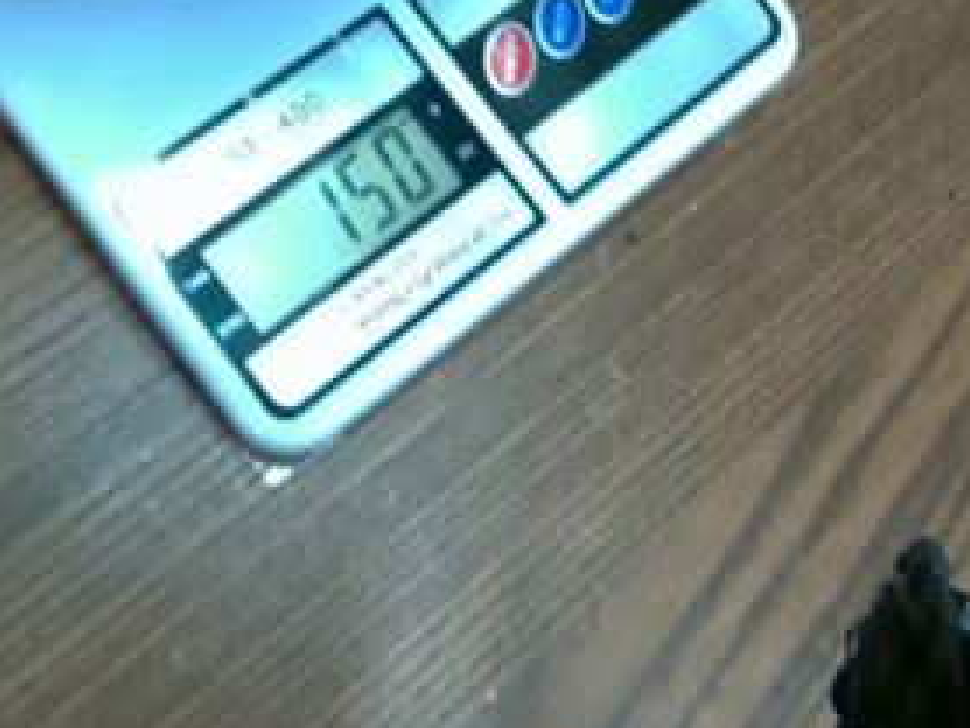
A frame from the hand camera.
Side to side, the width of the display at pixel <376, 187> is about 2.0 cm.
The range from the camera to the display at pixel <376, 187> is 22.5 cm.
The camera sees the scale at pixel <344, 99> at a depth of 22.8 cm.
